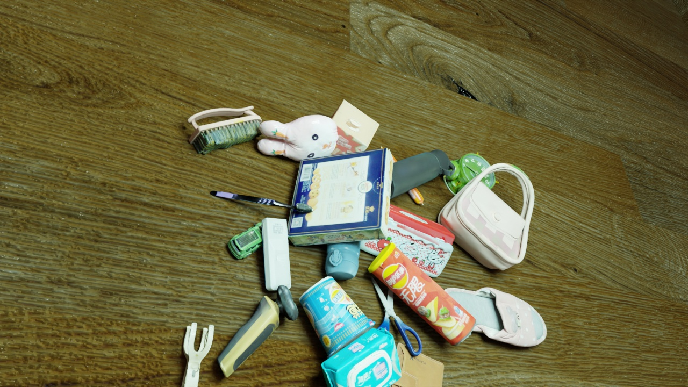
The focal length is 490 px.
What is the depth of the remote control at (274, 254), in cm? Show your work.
Opposite edges: (271, 218), (276, 290)
Real size parallel to the image plane ~ 12.6 cm
Size in the image = sqrt((276 - 271)**2 + (290 - 218)**2) = 72 px
Depth = focal length * real size / size in the image = 490 * 12.6 / 72 = 85.8 cm
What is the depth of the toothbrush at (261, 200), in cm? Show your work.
Opposite edges: (211, 191), (312, 209)
Real size parallel to the image plane ~ 18.5 cm
Size in the image = sqrt((312 - 211)**2 + (209 - 191)**2) = 103 px
Depth = focal length * real size / size in the image = 490 * 18.5 / 103 = 88.0 cm
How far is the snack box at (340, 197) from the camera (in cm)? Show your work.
Opposite edges: (292, 196), (390, 196)
Real size parallel to the image plane ~ 18.2 cm
Size in the image = 390 - 292 = 98 px
Depth = focal length * real size / size in the image = 490 * 18.2 / 98 = 91.0 cm
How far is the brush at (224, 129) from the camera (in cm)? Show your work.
Opposite edges: (188, 139), (261, 119)
Real size parallel to the image plane ~ 14.3 cm
Size in the image = sqrt((261 - 188)**2 + (139 - 119)**2) = 76 px
Depth = focal length * real size / size in the image = 490 * 14.3 / 76 = 92.2 cm
